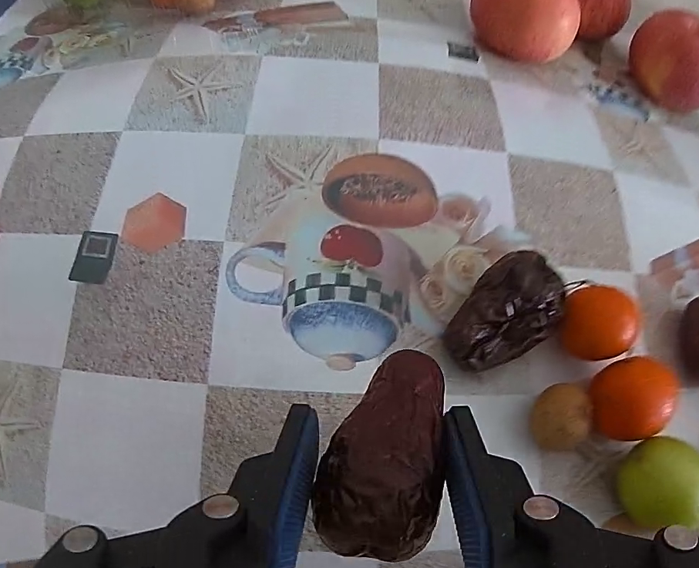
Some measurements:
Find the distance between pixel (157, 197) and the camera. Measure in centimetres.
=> 21.0 cm
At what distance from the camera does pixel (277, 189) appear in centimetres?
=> 21.7 cm
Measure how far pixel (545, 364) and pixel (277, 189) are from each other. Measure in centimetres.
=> 14.6 cm
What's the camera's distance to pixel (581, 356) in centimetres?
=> 18.2 cm
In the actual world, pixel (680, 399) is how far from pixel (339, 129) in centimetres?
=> 22.4 cm
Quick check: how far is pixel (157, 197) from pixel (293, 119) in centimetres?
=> 8.0 cm
